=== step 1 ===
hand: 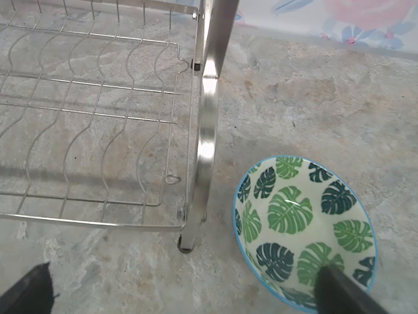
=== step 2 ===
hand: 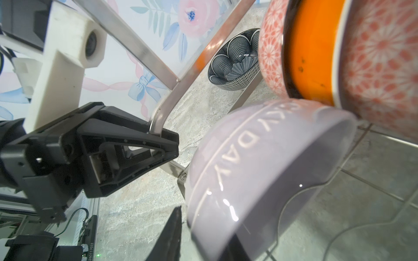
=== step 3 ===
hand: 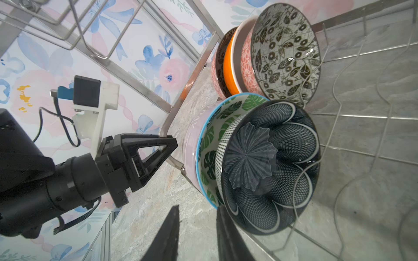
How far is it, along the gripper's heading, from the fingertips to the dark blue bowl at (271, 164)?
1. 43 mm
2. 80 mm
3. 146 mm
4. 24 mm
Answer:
2. 80 mm
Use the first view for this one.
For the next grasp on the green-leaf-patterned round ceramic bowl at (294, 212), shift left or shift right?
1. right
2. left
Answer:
1. right
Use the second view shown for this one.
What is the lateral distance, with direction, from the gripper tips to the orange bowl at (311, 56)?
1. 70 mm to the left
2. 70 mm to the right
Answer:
2. 70 mm to the right
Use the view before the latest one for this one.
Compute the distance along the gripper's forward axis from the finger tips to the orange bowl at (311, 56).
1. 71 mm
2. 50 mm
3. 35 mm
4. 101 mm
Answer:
3. 35 mm
